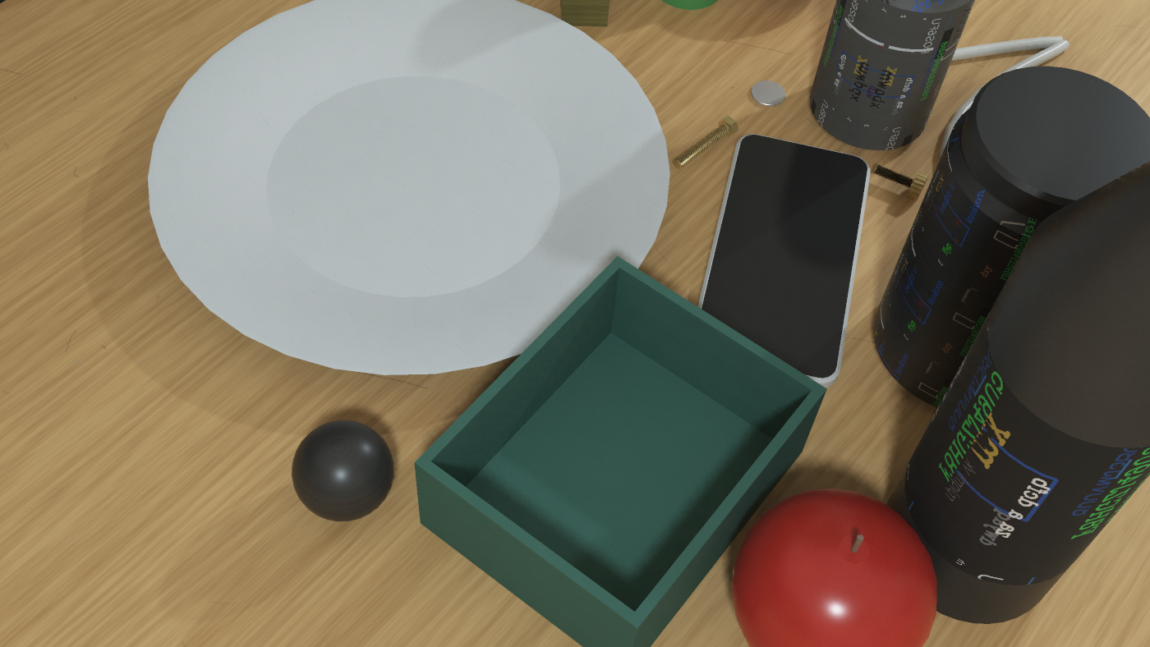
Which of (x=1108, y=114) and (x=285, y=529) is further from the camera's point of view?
(x=285, y=529)

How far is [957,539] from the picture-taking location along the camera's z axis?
0.51 metres

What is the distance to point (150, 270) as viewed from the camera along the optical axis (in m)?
0.63

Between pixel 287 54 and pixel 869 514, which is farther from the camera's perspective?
pixel 287 54

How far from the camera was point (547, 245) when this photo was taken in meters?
0.65

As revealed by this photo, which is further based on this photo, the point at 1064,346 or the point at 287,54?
the point at 287,54

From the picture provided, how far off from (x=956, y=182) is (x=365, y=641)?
0.30m

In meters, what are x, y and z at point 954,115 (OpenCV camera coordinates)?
(0.208, -0.114, 0.716)

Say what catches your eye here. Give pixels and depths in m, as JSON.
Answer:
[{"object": "ball", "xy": [342, 470], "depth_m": 0.530}, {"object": "bolt", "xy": [899, 179], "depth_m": 0.680}]

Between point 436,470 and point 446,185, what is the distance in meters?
0.20

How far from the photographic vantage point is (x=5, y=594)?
53.5 centimetres

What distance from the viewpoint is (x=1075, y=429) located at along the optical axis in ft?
1.40

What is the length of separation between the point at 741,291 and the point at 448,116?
187 mm

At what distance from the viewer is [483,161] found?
0.68m

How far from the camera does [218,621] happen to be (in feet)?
1.75

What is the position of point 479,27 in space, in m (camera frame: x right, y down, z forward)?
(-0.053, -0.164, 0.721)

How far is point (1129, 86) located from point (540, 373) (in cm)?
40.4

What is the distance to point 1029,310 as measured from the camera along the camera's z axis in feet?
1.36
